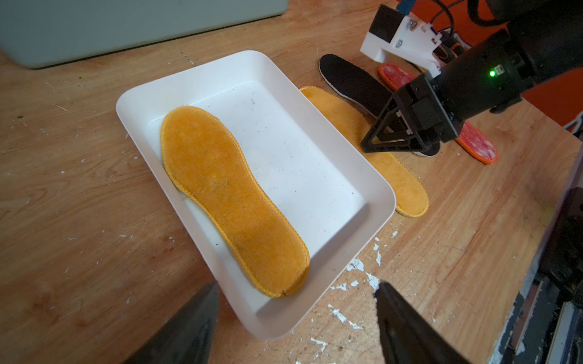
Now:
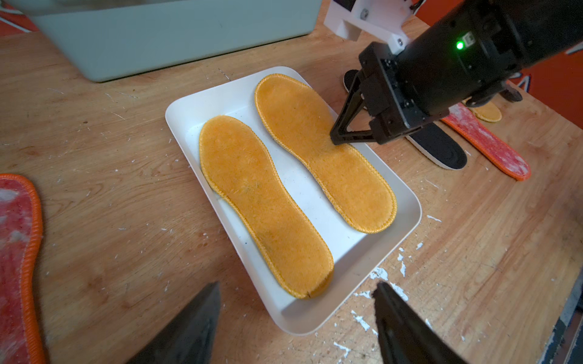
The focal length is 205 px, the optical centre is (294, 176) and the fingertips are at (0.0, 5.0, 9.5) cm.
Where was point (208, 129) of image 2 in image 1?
[171, 122]
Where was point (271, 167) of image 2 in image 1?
[242, 161]
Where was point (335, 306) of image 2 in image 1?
[313, 302]
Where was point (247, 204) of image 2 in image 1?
[216, 203]
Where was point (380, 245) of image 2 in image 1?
[357, 237]
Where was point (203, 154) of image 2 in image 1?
[166, 150]
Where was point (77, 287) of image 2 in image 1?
[19, 309]
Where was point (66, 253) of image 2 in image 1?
[3, 272]
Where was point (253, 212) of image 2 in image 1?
[224, 211]
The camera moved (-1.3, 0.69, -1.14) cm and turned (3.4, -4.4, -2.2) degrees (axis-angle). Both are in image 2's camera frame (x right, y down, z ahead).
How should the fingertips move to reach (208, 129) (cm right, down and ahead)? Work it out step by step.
Same point in image 1: (171, 122)
Lens distortion: small, but non-square pixels can throw off triangulation
Estimated depth: about 26.8 cm
Right of the camera: about -11.2 cm
Down from the camera: about -5.7 cm
From the fingertips = (right, down, depth) - fingertips = (-11.2, -5.7, 26.8) - (0.0, 5.0, 9.5) = (-11.2, -10.7, 17.3) cm
Would the fingertips close on that exact spot? no
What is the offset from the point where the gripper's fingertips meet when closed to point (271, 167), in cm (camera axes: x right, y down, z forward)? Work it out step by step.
Same point in image 1: (242, 161)
Lens distortion: small
Corrected for the turn = (242, 161) rotated by (-3.4, 4.4, 2.2) degrees = (259, 172)
Parallax in x = 259 - 271 = -12 px
Pixels from centre = 259 - 294 = -35 px
Depth = (focal length * move right - pixels from centre * move ahead) / parallax = (205 * (-1.3) - (-35) * (-1.14)) / (-12) = (-266.5 - 39.9) / (-12) = -306.4 / (-12) = 25.5 cm
Right of the camera = (x - centre x) * depth / focal length = (271 - 294) * 25.5 / 205 = -2.9 cm
Down from the camera = (y - centre y) * depth / focal length = (167 - 176) * 25.5 / 205 = -1.1 cm
From the fingertips = (right, down, depth) - fingertips = (-2.9, -1.1, 25.5) - (0.0, 5.0, 9.5) = (-2.9, -6.1, 16.0) cm
Would the fingertips close on that exact spot? no
